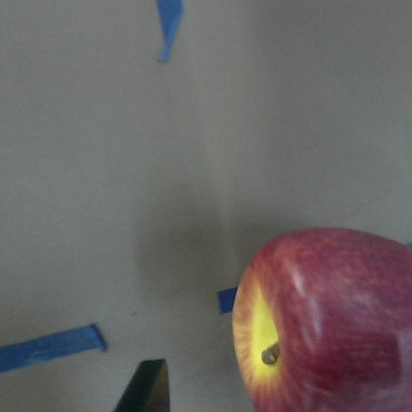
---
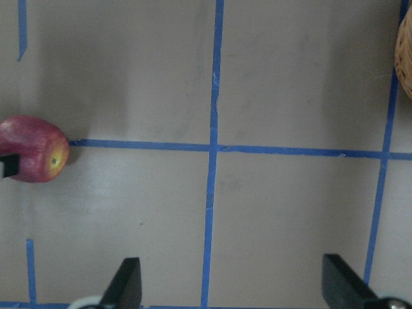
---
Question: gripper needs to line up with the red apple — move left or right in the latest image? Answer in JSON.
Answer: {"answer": "left"}

